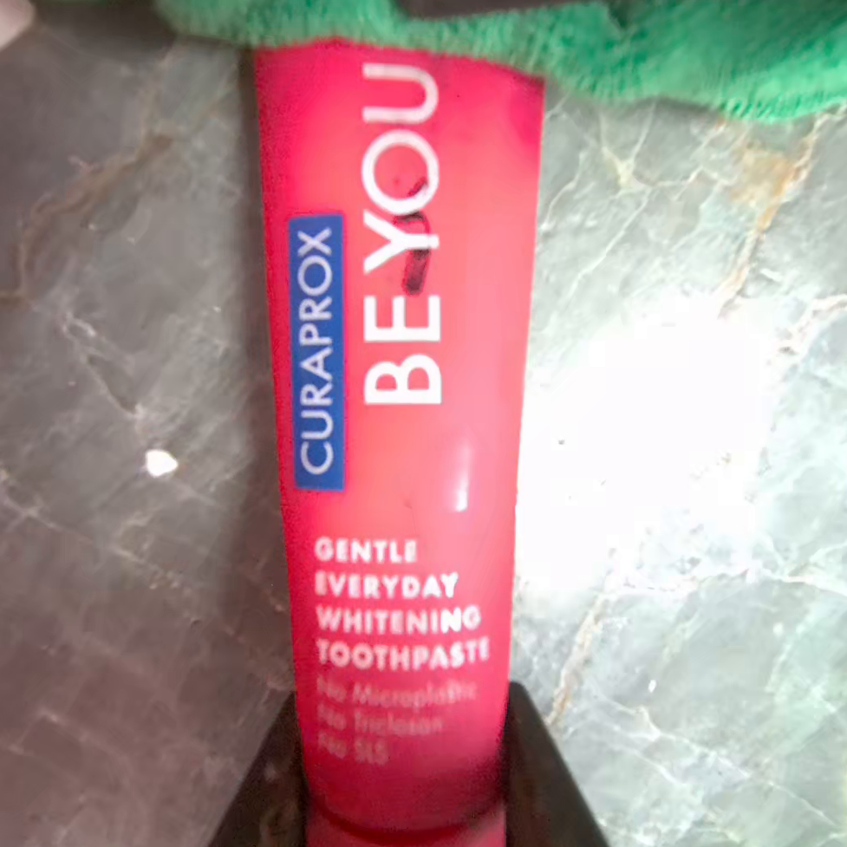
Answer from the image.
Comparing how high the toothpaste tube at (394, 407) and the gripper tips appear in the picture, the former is higher.
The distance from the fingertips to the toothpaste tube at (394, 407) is 5.4 centimetres.
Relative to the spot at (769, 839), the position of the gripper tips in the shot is higher.
